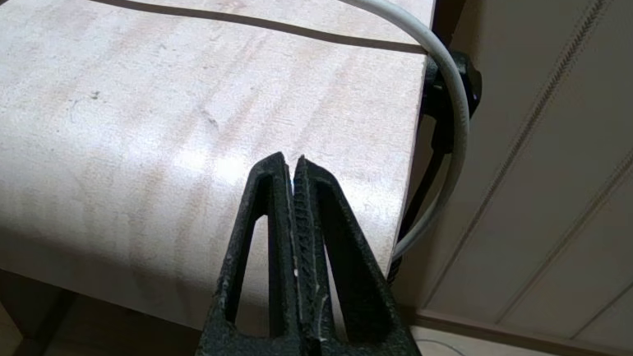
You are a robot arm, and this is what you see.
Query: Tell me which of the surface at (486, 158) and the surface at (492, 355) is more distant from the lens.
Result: It would be the surface at (492, 355).
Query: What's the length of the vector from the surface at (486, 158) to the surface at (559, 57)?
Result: It's about 5.8 inches.
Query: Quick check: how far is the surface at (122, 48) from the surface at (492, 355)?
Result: I'd say 38.1 inches.
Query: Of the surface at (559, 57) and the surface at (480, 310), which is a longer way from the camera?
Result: My answer is the surface at (480, 310).
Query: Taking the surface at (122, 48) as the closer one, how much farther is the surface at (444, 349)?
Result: I'd say 31.1 inches.
